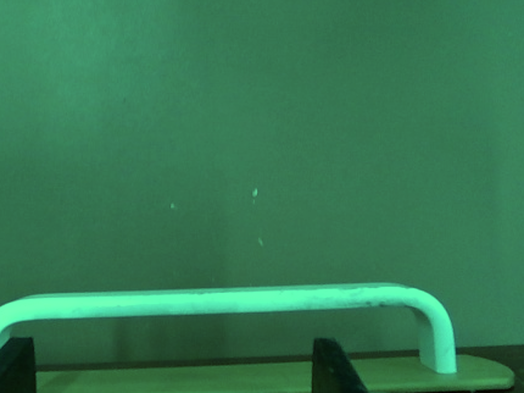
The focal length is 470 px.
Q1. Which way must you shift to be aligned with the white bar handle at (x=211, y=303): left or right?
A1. Right

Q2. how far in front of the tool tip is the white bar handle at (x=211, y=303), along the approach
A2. 1.0cm

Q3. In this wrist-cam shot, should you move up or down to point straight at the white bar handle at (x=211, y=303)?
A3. Up

